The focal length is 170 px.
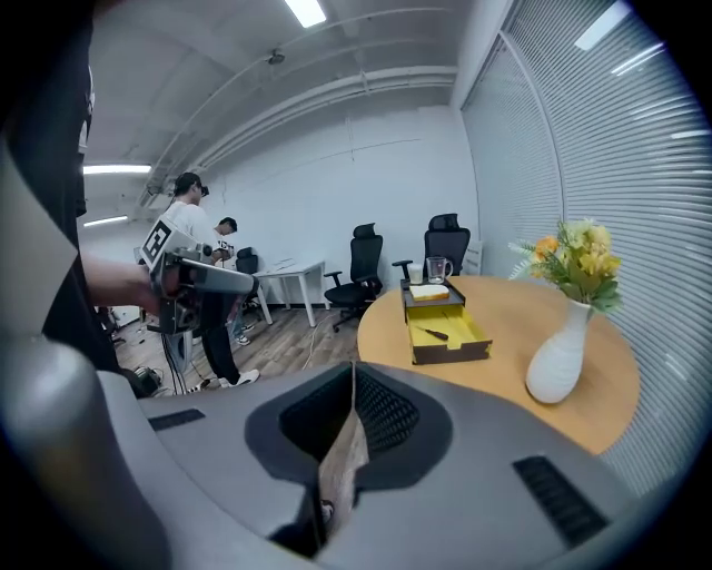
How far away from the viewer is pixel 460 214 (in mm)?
1705

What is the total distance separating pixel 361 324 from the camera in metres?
0.58

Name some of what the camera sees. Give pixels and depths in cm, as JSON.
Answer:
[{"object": "box", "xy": [458, 326], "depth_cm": 46.5}]

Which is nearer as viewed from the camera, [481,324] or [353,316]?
[481,324]

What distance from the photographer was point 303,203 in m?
2.20

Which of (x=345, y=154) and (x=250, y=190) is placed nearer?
(x=345, y=154)

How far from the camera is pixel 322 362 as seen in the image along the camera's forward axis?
1436 mm

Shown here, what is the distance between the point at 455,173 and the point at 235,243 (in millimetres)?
3640

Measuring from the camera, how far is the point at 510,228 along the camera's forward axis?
1.02 meters

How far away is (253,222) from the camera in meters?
2.48

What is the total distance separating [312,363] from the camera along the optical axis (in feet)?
4.69

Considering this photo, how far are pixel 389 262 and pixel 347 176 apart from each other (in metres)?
1.25

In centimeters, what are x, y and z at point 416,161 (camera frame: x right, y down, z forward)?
(71.2, -144.6, 170.0)

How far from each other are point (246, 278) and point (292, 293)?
105.66 inches

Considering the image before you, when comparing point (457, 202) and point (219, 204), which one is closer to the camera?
point (457, 202)

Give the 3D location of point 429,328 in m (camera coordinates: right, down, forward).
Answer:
(0.224, 0.145, 0.484)

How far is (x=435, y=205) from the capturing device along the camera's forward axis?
5.847 feet

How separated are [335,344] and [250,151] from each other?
10.977 feet
